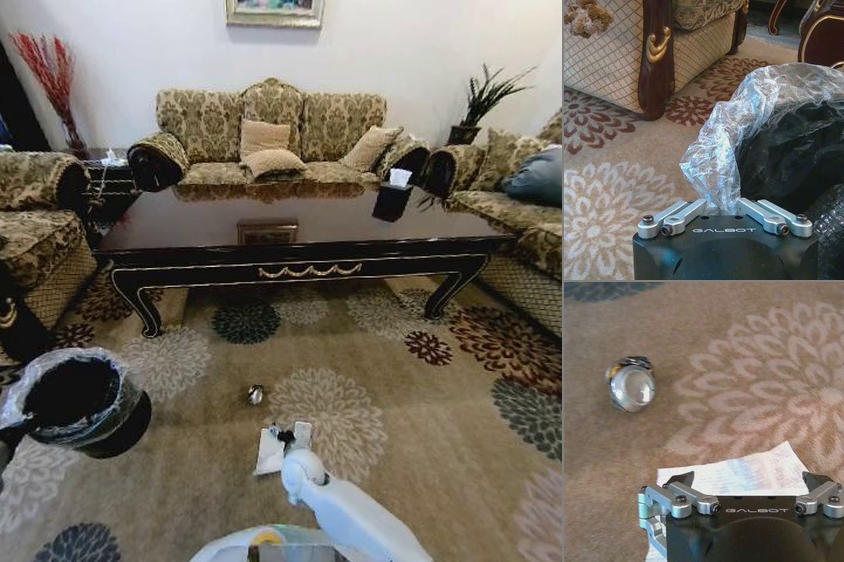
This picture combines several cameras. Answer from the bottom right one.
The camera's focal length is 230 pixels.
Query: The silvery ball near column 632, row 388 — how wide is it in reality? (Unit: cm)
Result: Something like 5.9cm.
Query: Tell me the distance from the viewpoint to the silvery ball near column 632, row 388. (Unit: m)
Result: Somewhere near 0.304m.
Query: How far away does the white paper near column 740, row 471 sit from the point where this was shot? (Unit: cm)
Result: 27.3cm from the camera.
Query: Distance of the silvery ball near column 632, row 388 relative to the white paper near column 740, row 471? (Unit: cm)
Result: The distance is about 18.1cm.
